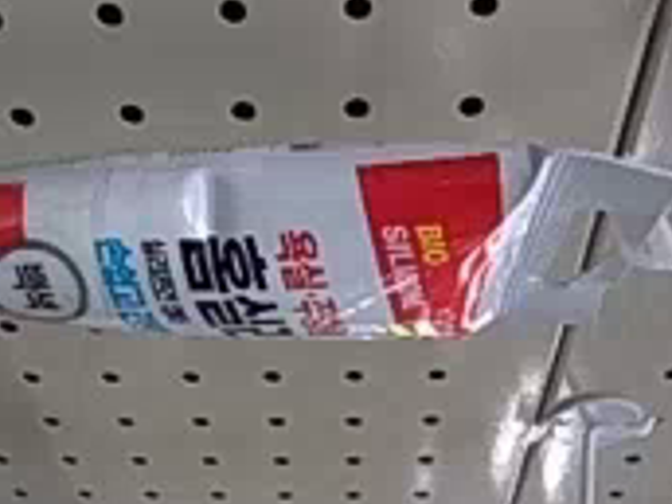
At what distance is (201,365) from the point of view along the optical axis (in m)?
0.294

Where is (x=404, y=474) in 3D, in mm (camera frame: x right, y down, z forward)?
(27, 91, 346)

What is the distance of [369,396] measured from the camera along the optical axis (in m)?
0.306

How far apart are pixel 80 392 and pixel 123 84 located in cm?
14.1

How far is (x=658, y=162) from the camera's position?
228mm

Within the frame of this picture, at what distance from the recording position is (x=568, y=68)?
20.7 centimetres

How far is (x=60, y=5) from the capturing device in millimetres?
193

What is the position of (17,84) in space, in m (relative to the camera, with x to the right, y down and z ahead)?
(-0.080, -0.042, 0.208)

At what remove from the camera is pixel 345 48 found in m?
0.202

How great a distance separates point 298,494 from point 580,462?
0.116 m

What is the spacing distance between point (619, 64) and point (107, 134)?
13.0 cm

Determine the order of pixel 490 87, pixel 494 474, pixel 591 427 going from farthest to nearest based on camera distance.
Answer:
1. pixel 494 474
2. pixel 591 427
3. pixel 490 87

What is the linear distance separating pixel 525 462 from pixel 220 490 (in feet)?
0.415

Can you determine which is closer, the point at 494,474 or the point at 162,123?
the point at 162,123

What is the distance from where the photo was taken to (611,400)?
30.4cm

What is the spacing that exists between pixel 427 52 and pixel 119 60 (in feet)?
0.245

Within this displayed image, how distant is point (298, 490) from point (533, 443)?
0.099 meters

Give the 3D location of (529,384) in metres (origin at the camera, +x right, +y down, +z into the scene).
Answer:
(0.067, 0.047, 0.301)

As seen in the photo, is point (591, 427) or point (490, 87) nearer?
point (490, 87)

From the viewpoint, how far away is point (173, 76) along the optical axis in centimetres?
20.7

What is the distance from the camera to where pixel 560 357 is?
0.291 meters

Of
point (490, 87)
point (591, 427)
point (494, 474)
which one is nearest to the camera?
point (490, 87)
